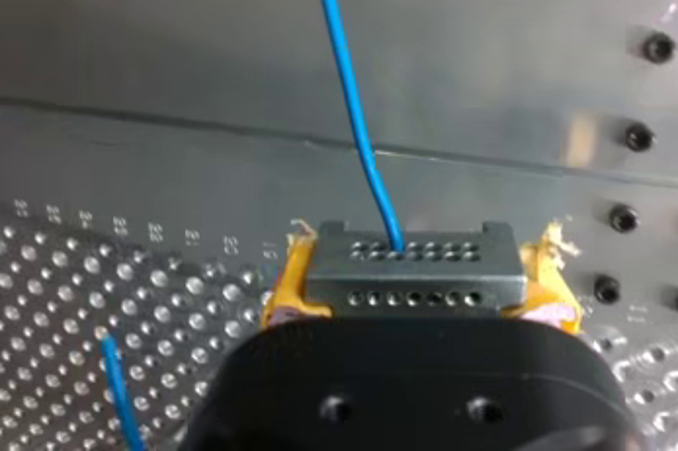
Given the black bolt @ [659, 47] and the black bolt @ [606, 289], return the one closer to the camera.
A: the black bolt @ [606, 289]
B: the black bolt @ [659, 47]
B

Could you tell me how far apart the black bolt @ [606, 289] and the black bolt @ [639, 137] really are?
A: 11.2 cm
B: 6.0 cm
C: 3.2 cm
B

